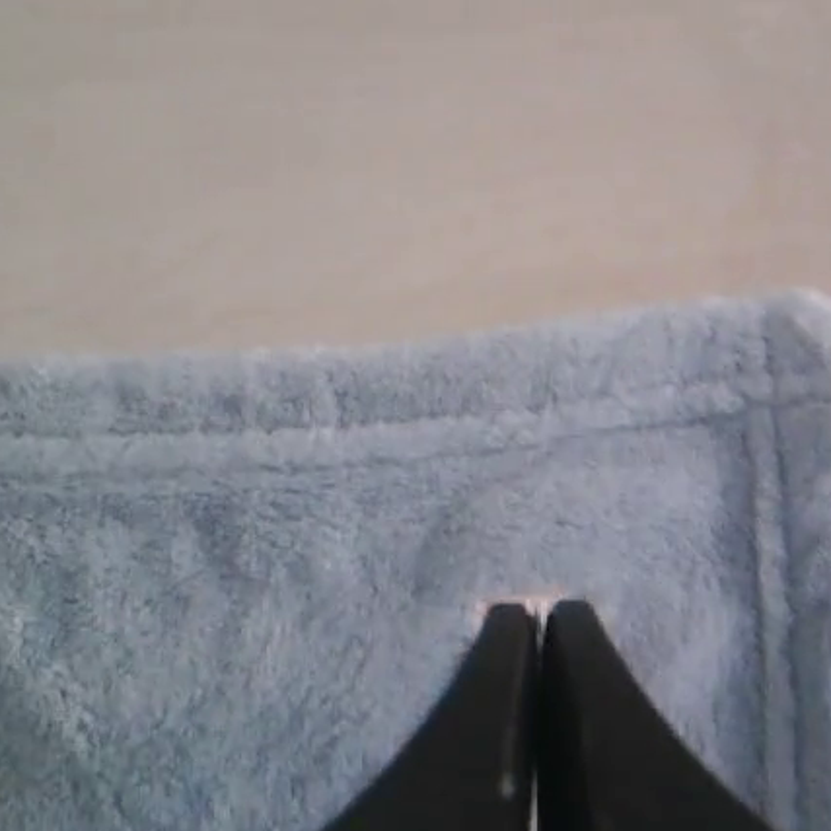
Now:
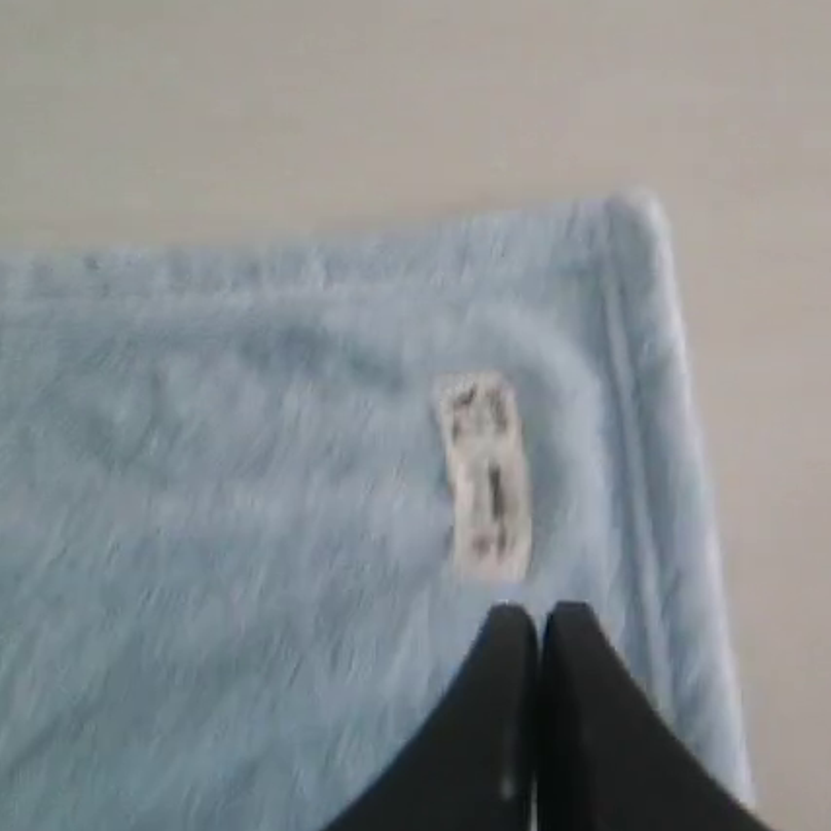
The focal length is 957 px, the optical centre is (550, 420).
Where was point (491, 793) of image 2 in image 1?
on the gripper
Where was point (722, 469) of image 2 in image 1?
out of view
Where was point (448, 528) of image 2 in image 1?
out of view
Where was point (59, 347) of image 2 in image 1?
out of view
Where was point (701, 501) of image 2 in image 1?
out of view
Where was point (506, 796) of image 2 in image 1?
on the gripper
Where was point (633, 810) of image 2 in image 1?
on the gripper
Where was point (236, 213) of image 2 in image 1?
out of view
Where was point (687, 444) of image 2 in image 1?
out of view
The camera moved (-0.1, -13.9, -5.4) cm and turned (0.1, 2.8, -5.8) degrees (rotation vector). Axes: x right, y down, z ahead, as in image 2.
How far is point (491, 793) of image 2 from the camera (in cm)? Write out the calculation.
Match in image 1: it moves with the camera, so can't triangulate
Depth ~ 7.5 cm
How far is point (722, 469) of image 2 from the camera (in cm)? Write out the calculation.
Match in image 1: out of view, so can't triangulate
Depth ~ 26.8 cm
